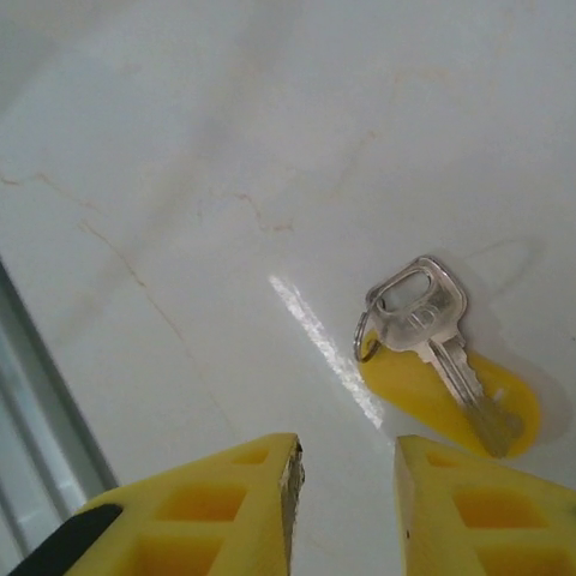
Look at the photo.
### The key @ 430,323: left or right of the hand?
I'd say right.

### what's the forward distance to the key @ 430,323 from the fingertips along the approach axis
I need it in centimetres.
Something like 3.7 cm.

